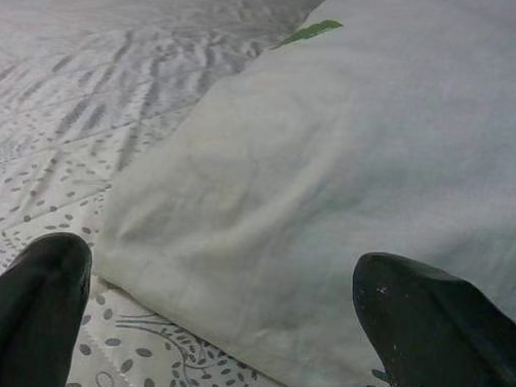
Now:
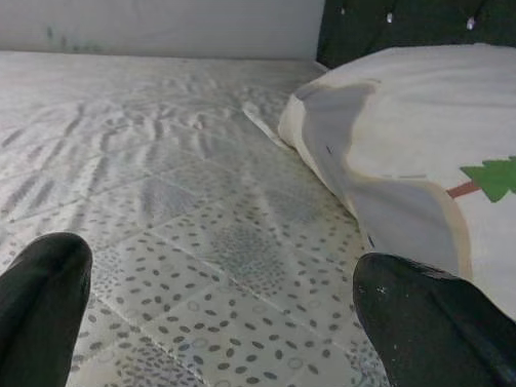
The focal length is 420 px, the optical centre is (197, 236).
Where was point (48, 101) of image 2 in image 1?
[96, 28]
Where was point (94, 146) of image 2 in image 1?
[145, 72]
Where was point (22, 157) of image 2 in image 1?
[73, 82]
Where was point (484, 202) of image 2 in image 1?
out of view
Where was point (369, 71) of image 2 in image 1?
out of view
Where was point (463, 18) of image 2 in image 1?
out of view
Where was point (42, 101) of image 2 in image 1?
[90, 28]
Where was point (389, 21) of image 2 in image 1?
out of view
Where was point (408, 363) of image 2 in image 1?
on the gripper
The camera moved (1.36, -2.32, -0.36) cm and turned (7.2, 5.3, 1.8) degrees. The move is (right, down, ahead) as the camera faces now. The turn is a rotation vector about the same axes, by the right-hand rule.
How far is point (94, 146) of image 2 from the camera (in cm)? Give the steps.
Match in image 1: (145, 72)
Lens distortion: small
With the camera's turn undone = (145, 72) rotated by (-7.2, -5.3, -1.8) degrees = (104, 130)
Parallax in y = 130 - 146 = -16 px
Pixels from centre = 130 - 236 = -106 px
Depth = (focal length · move down - pixels from centre · move ahead) / parallax = (420 · (-2.32) - (-106) · (-0.36)) / (-16) = (-974.4 - 38.16) / (-16) = -1012.56 / (-16) = 63.3 cm
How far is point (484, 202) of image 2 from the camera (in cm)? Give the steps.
Match in image 1: out of view, so can't triangulate
Depth by eye ≈ 25.9 cm
